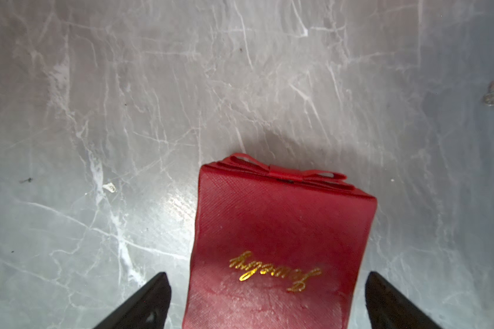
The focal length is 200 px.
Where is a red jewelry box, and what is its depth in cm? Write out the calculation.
Position in the image: (277, 241)
Opposite edges: (194, 240), (358, 274)
Span in the image = sqrt((358 - 194)**2 + (274 - 240)**2) = 167 px
Physical span ~ 8.1 cm
Depth = focal length * physical span / span in the image = 200 * 8.1 / 167 = 9.7 cm
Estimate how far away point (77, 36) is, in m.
0.118
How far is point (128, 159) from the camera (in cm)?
12.7
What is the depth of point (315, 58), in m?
0.118
